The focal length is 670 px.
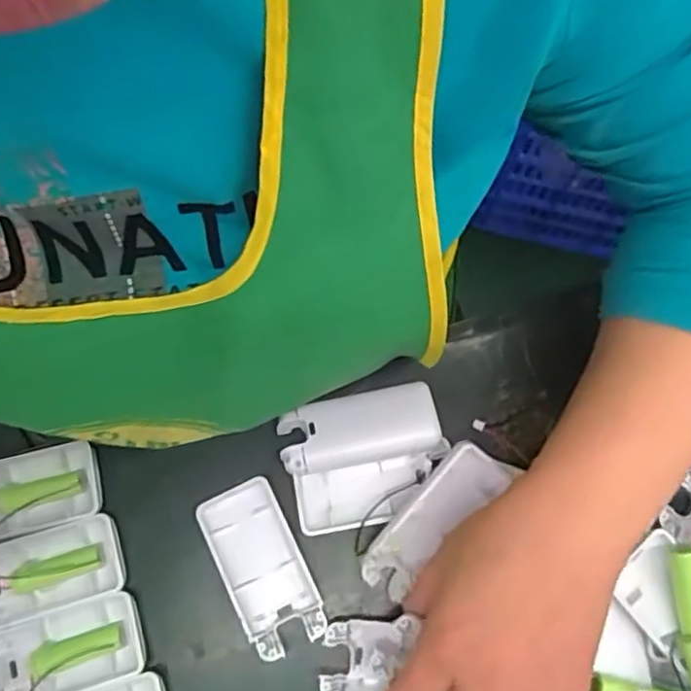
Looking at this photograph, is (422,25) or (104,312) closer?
(422,25)

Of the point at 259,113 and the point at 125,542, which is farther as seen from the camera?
the point at 125,542

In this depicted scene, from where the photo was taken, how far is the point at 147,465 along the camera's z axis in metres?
0.416

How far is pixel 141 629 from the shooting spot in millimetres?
385

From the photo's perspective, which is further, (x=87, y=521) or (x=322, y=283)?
(x=87, y=521)

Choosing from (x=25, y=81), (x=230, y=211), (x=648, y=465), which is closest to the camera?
(x=25, y=81)

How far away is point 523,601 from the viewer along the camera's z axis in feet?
0.960

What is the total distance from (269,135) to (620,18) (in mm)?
131

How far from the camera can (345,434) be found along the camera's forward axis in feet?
1.308

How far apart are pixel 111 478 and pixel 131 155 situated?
0.236 m

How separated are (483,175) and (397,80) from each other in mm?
65

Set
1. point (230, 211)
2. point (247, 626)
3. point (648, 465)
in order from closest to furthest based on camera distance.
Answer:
point (230, 211)
point (648, 465)
point (247, 626)

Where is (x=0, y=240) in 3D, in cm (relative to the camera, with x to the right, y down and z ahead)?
(-13.3, -4.1, 26.1)

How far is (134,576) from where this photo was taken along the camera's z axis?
0.395m

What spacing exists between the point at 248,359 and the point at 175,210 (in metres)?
0.072

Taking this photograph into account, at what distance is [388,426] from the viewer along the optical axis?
401 mm

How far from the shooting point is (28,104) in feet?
0.728

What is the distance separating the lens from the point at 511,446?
41.0 cm

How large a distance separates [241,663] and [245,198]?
27.1cm

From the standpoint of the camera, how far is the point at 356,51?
8.79 inches

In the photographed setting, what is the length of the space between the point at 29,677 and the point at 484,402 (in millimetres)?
308

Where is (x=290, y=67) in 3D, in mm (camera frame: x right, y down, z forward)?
(-18, -91, 220)

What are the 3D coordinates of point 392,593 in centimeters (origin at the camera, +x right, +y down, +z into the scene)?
(2.6, 14.0, 37.9)
